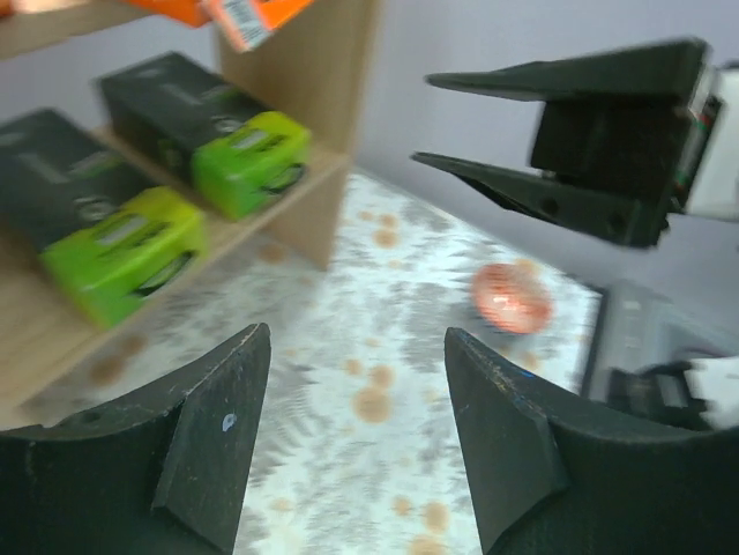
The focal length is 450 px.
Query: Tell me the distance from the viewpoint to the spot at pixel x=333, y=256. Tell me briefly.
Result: About 690 millimetres from the camera.
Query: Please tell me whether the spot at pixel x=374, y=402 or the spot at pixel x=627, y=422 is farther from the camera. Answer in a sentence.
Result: That would be the spot at pixel x=374, y=402.
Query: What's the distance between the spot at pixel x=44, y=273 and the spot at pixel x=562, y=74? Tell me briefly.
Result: 363 millimetres
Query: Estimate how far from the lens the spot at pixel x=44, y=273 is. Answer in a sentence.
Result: It's roughly 332 millimetres from the lens.
